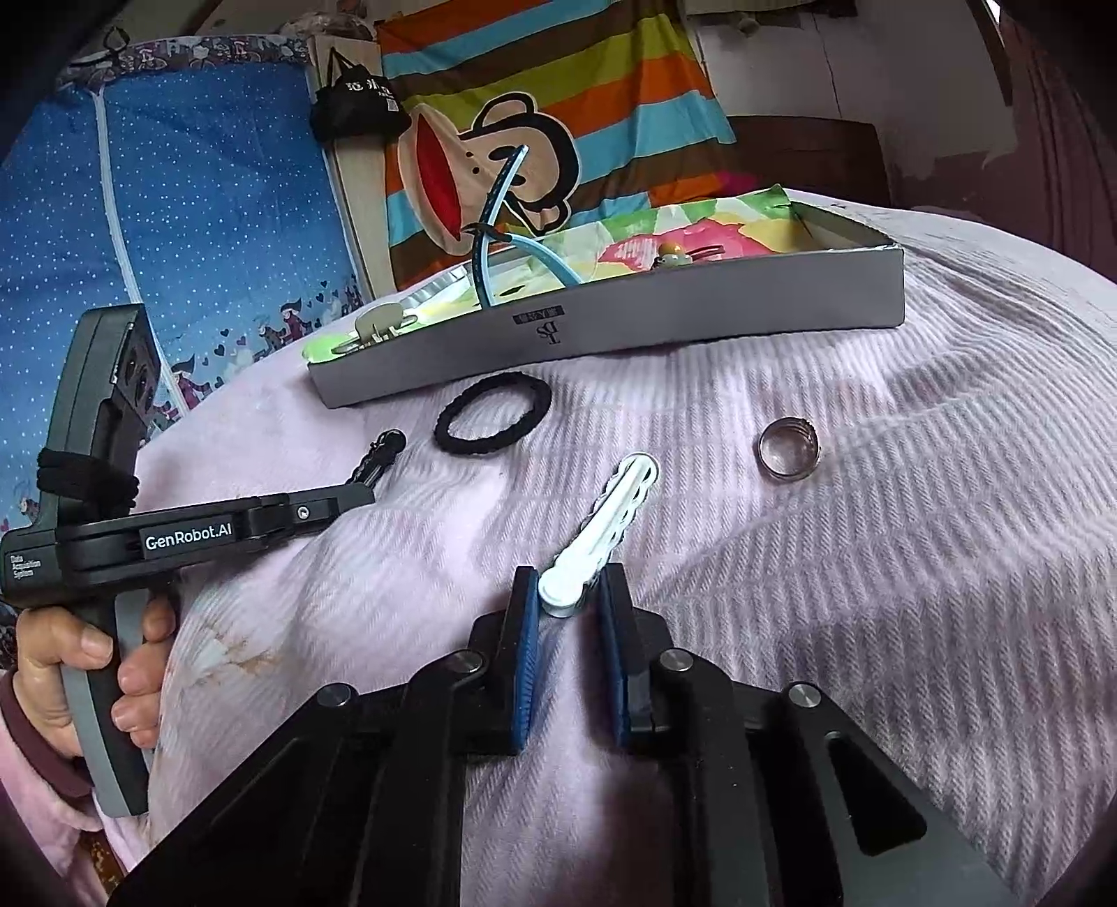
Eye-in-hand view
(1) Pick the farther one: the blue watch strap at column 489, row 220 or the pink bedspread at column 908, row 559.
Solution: the blue watch strap
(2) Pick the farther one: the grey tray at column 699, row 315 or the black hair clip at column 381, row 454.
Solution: the black hair clip
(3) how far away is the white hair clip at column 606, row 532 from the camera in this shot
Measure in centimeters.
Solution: 11.7 centimeters
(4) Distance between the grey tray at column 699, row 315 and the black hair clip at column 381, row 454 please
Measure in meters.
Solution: 0.157 meters
